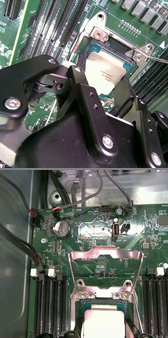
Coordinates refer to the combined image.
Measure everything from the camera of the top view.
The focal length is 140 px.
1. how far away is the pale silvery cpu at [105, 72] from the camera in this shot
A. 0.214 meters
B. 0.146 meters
B
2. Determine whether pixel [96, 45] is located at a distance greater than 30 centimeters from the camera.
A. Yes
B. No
B
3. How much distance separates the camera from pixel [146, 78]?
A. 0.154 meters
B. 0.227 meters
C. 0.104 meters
A
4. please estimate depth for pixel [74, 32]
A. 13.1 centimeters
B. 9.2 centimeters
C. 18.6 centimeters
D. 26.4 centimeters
A
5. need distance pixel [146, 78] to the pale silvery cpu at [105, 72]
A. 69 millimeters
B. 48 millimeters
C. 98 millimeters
B
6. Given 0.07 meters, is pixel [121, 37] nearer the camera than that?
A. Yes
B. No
B
